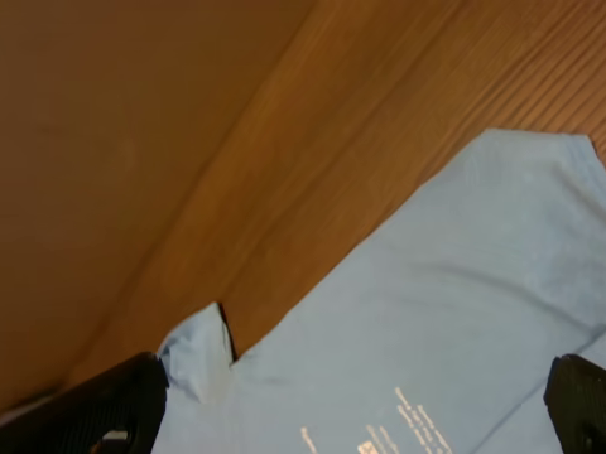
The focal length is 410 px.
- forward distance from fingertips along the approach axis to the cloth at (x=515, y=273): 8 in.
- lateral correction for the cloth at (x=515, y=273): Right.
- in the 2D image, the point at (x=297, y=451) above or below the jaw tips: Below.
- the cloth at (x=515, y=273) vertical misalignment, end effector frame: Down: 4 in.
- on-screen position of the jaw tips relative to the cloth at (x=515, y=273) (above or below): Below.
